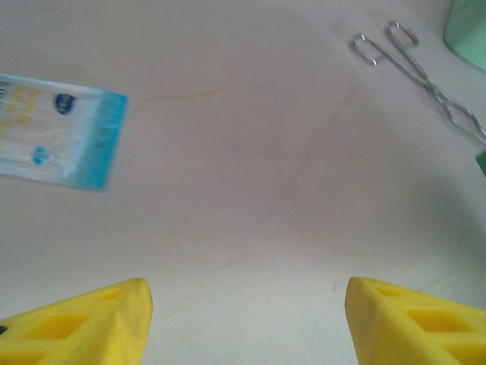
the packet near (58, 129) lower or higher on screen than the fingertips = higher
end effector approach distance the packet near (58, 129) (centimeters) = 16
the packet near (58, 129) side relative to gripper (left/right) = left
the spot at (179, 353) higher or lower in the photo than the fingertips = lower
